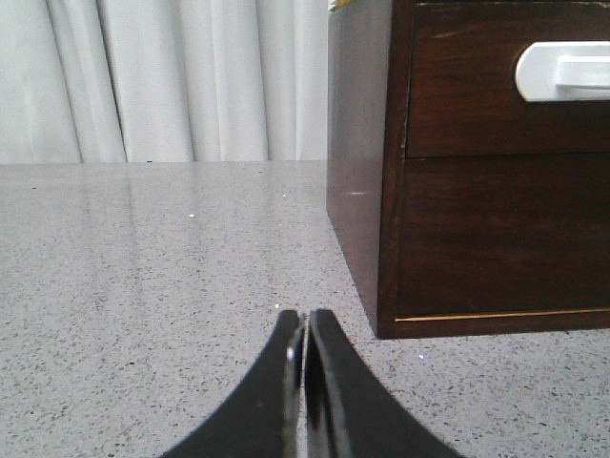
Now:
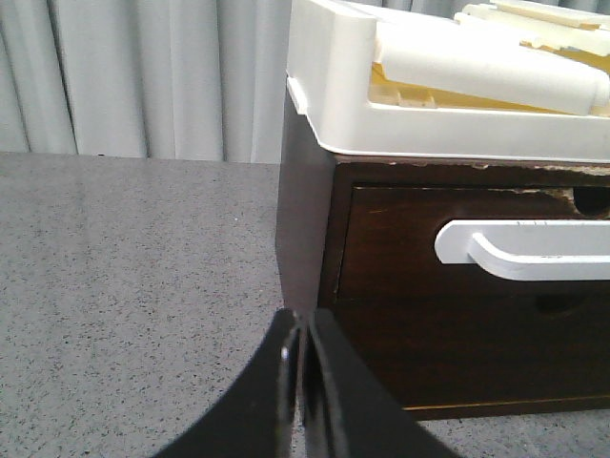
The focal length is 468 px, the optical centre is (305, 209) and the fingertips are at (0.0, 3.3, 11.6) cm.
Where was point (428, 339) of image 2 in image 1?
[517, 215]
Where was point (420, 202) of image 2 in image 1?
[494, 22]
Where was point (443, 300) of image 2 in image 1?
[531, 158]
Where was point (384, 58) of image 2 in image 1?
out of view
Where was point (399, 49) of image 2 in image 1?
out of view
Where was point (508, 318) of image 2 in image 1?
out of view
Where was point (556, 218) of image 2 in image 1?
out of view
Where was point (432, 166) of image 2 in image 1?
out of view
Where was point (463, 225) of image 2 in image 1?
[547, 47]
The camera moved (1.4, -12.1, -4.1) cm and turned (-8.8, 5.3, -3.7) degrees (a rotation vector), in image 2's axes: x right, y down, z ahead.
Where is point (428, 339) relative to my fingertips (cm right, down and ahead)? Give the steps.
In image 1: (517, 215)
Lens distortion: small
With the camera's turn undone = (517, 215) rotated by (8.8, -5.3, 3.7) degrees = (470, 156)
Parallax in y = 156 - 339 = -183 px
Pixels from centre = 156 - 209 = -53 px
Depth = (focal length * move down - pixels from centre * move ahead) / parallax = (468 * (-12.1) - (-53) * (-4.1)) / (-183) = (-5662.8 - 217.3) / (-183) = -5880.1 / (-183) = 32.1 cm
Right of the camera = (x - centre x) * depth / focal length = (428 - 305) * 32.1 / 468 = 8.4 cm
Down from the camera = (y - centre y) * depth / focal length = (339 - 209) * 32.1 / 468 = 8.9 cm
From the fingertips = (right, down, depth) - fingertips = (8.4, 8.9, 32.1) - (0.0, 3.3, 11.6) = (8.4, 5.6, 20.5) cm
If I closed now, would that point be between the fingertips? no
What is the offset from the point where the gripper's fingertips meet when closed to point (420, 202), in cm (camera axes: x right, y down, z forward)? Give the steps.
In image 1: (494, 22)
Lens distortion: small
With the camera's turn undone = (494, 22) rotated by (8.8, -5.3, 3.7) degrees = (472, -47)
Parallax in y = -47 - 202 = -249 px
Pixels from centre = -47 - 209 = -256 px
Depth = (focal length * move down - pixels from centre * move ahead) / parallax = (468 * (-12.1) - (-256) * (-4.1)) / (-249) = (-5662.8 - 1049.6) / (-249) = -6712.4 / (-249) = 27.0 cm
Right of the camera = (x - centre x) * depth / focal length = (420 - 305) * 27.0 / 468 = 6.6 cm
Down from the camera = (y - centre y) * depth / focal length = (202 - 209) * 27.0 / 468 = -0.4 cm
From the fingertips = (right, down, depth) - fingertips = (6.6, -0.4, 27.0) - (0.0, 3.3, 11.6) = (6.6, -3.7, 15.4) cm
If I closed now, would that point be between the fingertips? no
